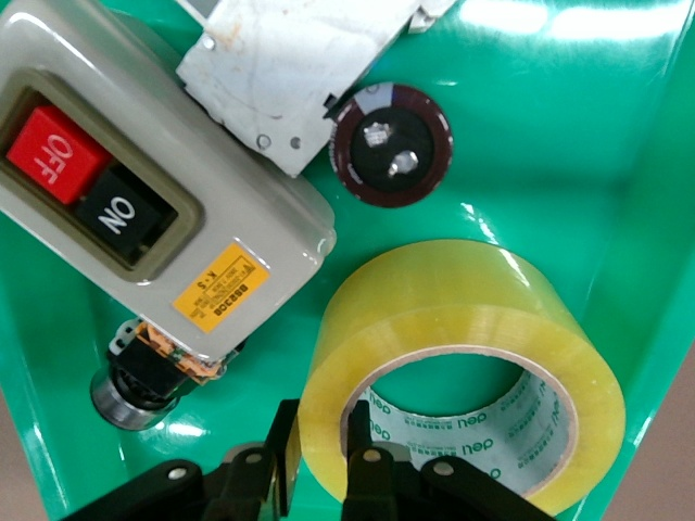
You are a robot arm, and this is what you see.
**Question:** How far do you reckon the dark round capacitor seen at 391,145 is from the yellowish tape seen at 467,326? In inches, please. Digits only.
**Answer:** 2.2

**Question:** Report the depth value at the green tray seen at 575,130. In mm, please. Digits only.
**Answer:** 142

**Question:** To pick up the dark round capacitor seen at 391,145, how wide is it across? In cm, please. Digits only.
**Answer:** 2.8

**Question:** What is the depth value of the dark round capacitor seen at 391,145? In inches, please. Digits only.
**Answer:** 4.0

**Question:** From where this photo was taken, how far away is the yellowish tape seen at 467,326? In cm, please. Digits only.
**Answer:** 12.0

